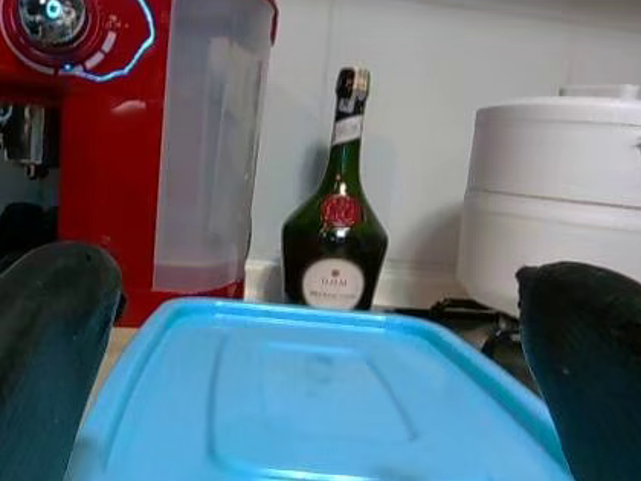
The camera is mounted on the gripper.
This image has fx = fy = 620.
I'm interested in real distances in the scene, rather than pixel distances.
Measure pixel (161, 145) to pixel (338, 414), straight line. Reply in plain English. Measured point to point, pixel (161, 145) and pixel (338, 414) are 274 millimetres apart.
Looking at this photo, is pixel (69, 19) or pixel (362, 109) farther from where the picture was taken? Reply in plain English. Of pixel (69, 19) and pixel (362, 109), the one with the larger depth is pixel (362, 109).
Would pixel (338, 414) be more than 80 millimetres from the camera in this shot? Yes.
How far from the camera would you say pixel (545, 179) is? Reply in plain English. The image puts pixel (545, 179) at a depth of 465 millimetres.
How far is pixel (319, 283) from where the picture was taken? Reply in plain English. Pixel (319, 283) sits 542 millimetres from the camera.
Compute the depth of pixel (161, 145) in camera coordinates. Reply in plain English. In this image, the depth of pixel (161, 145) is roughly 407 millimetres.
